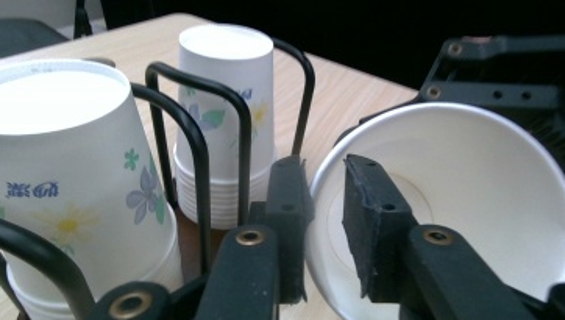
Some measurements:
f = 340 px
How far does the camera sit from the spot at (461, 266)?
1: 7.6 inches
2: 13.6 inches
3: 2.3 inches
4: 4.2 inches
3
Quick one: depth of the spot at (44, 2)?
1: 35.1 inches
2: 53.2 inches
2
Could you check if the spot at (100, 152) is closer to the camera than 3 inches?
1: Yes
2: No
2
Estimate the distance between the camera and the spot at (97, 102).
1: 2.0 inches
2: 4.7 inches
3: 3.1 inches
2
Relative to the camera, is the spot at (556, 92) farther off than the spot at (3, 0)?
1: No
2: Yes
1
Find the distance between the spot at (89, 50) and the camera.
1: 27.0 inches
2: 18.5 inches
2
